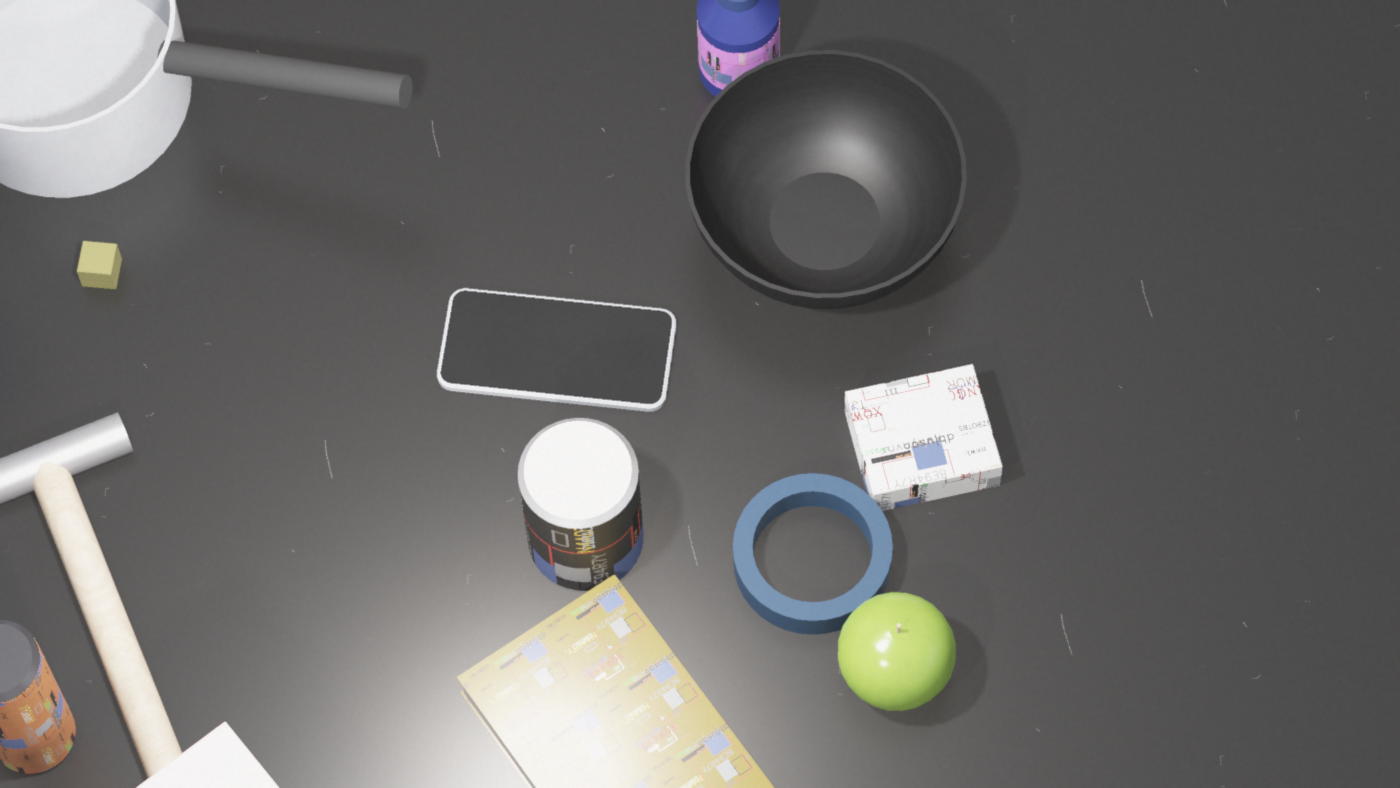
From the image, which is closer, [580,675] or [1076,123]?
[580,675]

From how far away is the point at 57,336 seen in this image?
249.6 centimetres

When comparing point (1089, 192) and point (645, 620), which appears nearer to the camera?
point (645, 620)

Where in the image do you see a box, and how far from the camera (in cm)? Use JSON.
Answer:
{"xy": [923, 438], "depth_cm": 241.9}

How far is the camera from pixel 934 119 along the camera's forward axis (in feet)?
8.16

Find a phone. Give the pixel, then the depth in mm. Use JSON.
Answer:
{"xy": [557, 350], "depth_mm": 2475}

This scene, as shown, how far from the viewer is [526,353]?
247.5 cm

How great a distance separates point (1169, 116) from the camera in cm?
255.0

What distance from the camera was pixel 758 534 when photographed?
2421 mm

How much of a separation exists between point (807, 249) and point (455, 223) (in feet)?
0.77

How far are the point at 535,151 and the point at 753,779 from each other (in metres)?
0.48

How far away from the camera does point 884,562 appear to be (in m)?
2.39

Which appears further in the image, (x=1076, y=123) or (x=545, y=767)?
(x=1076, y=123)

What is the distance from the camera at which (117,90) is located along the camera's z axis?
2.57m

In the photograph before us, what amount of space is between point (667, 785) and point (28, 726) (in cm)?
38.9

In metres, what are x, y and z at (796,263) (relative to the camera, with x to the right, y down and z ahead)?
(0.064, -0.086, 2.504)

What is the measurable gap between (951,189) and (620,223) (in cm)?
22.3

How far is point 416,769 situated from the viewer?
93.06 inches

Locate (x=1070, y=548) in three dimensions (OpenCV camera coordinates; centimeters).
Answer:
(23.6, 9.8, 241.9)
